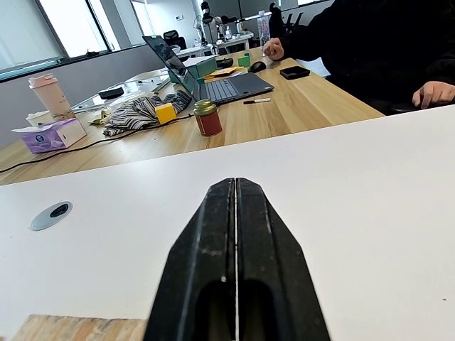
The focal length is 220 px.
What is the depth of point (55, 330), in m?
0.155
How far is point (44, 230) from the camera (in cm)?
30.3
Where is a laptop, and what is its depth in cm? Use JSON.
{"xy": [226, 90], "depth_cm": 76.3}
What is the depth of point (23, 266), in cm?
25.3
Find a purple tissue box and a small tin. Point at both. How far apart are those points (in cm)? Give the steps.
Purple tissue box: at (59, 135), depth ≈ 60.5 cm
Small tin: at (206, 110), depth ≈ 47.4 cm
Gap in the image plane ≈ 42.9 cm
Depth gap = 60.5 - 47.4 = 13.1 cm
Distance = √(gap in the image plane² + depth gap²) = √(42.9² + 13.1²) = 44.9 cm
